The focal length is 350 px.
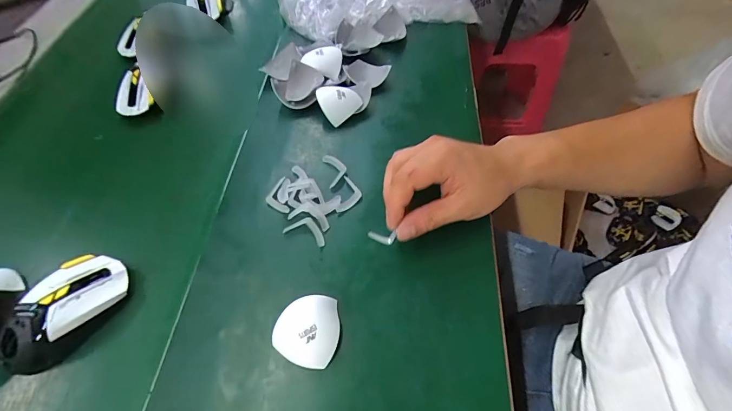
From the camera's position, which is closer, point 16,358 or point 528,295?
point 16,358

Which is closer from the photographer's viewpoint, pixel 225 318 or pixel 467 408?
pixel 467 408

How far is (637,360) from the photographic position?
290 mm

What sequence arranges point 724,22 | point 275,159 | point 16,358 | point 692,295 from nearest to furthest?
1. point 692,295
2. point 16,358
3. point 275,159
4. point 724,22

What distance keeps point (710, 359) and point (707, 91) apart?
25.3 centimetres

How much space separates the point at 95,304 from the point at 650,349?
47.6 cm

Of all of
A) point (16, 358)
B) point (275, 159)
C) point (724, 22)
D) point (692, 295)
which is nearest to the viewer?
point (692, 295)

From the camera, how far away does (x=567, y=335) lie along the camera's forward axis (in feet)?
1.26

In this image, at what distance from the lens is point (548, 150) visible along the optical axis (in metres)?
0.35

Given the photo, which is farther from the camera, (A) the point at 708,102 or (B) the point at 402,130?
(B) the point at 402,130

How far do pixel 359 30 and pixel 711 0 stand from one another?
77.37 inches

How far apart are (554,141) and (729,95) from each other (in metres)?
0.14

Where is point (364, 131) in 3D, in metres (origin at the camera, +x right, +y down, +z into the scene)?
(-0.002, -0.094, 0.451)

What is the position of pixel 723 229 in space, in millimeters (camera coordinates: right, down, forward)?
(254, 17, 252)

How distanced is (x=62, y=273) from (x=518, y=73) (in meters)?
1.52

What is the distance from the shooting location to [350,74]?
1.593ft

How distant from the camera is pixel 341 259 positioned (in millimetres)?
363

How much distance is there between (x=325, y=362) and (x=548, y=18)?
96.4 centimetres

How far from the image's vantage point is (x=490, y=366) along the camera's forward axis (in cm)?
30.5

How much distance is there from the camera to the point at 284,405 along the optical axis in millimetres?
292

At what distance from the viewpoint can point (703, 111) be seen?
0.33m

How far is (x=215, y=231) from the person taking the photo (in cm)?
37.4

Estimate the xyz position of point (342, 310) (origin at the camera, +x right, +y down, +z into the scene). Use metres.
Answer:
(-0.022, 0.098, 0.331)
